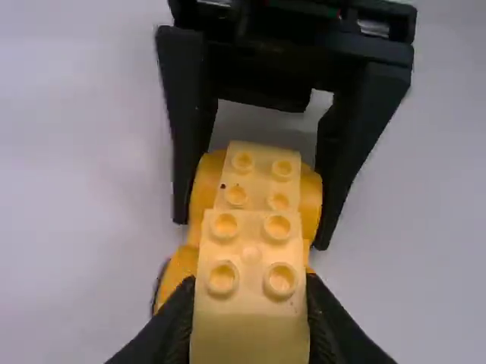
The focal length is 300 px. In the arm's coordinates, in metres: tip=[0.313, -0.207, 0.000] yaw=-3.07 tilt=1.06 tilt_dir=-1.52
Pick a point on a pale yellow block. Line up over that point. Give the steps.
Pale yellow block: at (251, 334)
Going straight down, the gripper lands at: (251, 292)
Error right in the image ≈ 0.000 m
Error up in the image ≈ -0.014 m
Image right, in the arm's axes = (cos(yaw), sin(yaw)) = (cos(-3.07), sin(-3.07)) = (-0.997, -0.072)
Image up, in the arm's axes = (-sin(yaw), cos(yaw)) = (0.072, -0.997)
Move = error right × image right + error up × image up = 0.000 × (-0.997, -0.072) + (-0.014) × (0.072, -0.997) = (-0.001, 0.014) m
New position = tip + move = (0.313, -0.207) + (-0.001, 0.014) = (0.312, -0.193) m
Length of the move = √((-0.001)² + 0.014²) = 0.014 m
Lined up before moving (within 0.02 m)? 0.014 < 0.02, so yes
